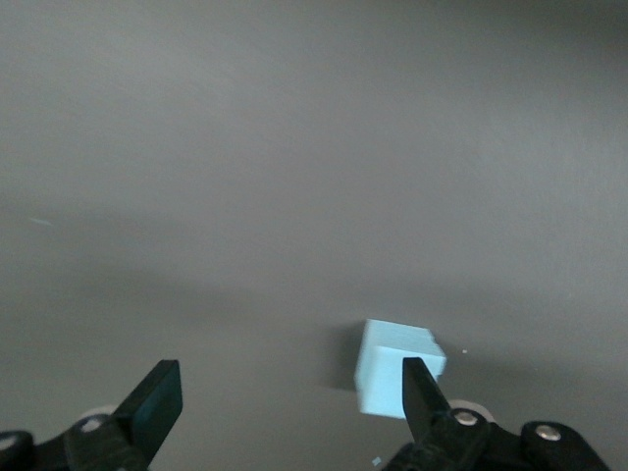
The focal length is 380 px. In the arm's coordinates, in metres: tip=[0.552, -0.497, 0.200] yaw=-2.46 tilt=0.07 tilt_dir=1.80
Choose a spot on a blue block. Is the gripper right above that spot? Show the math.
Blue block: at (389, 342)
Going straight down, the gripper lands at: (312, 273)
Gap right in the image ≈ 0.066 m
Gap up in the image ≈ -0.050 m
Image right, in the arm's axes = (cos(yaw), sin(yaw)) = (cos(-2.46), sin(-2.46)) = (-0.777, -0.630)
Image up, in the arm's axes = (-sin(yaw), cos(yaw)) = (0.630, -0.777)
Move = gap right × image right + gap up × image up = 0.066 × (-0.777, -0.630) + (-0.050) × (0.630, -0.777) = (-0.083, -0.003) m
New position = tip + move = (0.552, -0.497) + (-0.083, -0.003) = (0.469, -0.500) m
Distance to move = √((-0.083)² + (-0.003)²) = 0.083 m
Lined up (within 0.02 m)? 0.083 ≥ 0.02, so no
